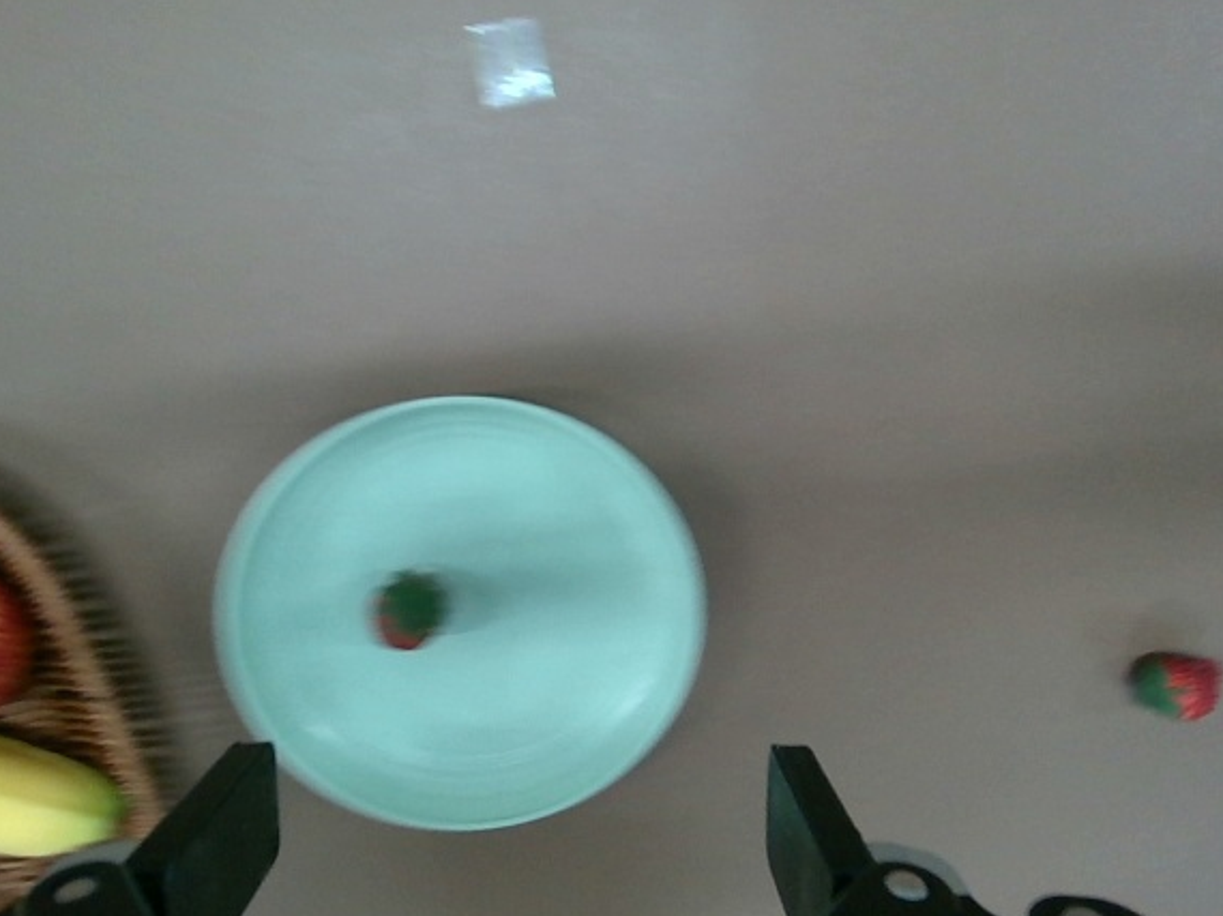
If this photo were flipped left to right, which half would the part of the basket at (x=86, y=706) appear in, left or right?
right

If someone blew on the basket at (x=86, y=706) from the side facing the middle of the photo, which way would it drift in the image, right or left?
left

